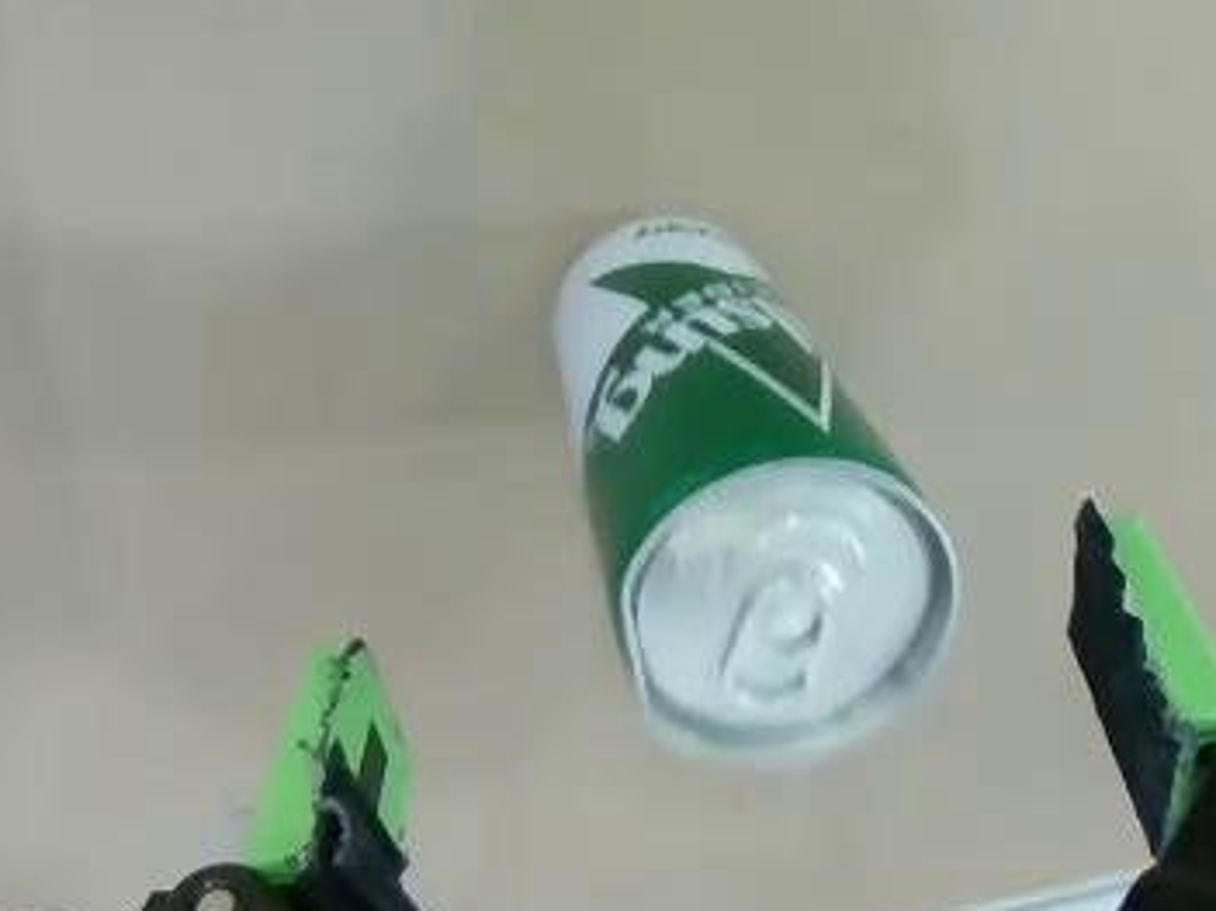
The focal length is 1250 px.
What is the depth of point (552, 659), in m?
0.328
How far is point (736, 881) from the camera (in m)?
0.365
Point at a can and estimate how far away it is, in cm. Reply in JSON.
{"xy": [777, 562], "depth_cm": 17.5}
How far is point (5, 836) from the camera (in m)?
0.323
